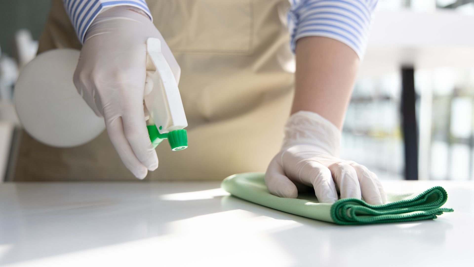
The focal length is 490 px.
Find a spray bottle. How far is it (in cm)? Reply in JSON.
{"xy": [74, 115], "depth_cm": 57.3}
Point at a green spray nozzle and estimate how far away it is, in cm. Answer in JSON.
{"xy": [171, 136], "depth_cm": 46.6}
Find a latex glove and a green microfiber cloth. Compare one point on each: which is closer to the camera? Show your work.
Latex glove: pixel (121, 81), depth ≈ 49.9 cm
Green microfiber cloth: pixel (342, 206), depth ≈ 42.1 cm
Depths: 42.1 < 49.9
Answer: green microfiber cloth
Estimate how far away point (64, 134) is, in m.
0.586
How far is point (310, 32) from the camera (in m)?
0.664
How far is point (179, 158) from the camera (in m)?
0.729
